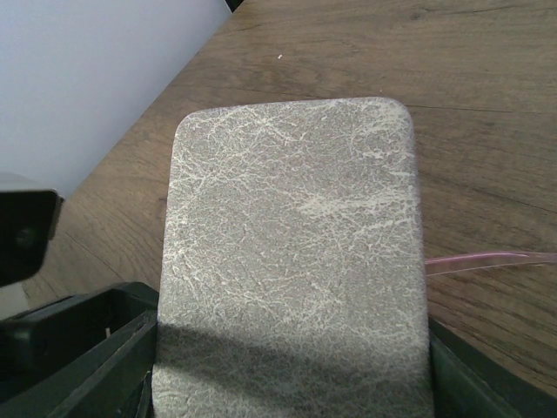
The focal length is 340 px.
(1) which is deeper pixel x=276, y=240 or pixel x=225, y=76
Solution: Pixel x=225, y=76.
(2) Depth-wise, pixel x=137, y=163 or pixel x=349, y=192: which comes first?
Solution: Pixel x=349, y=192.
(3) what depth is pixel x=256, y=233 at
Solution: About 0.084 m.
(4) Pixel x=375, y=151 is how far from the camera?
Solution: About 0.084 m.
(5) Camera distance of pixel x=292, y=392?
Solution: About 0.075 m.
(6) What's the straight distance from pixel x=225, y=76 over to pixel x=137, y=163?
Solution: About 0.186 m.
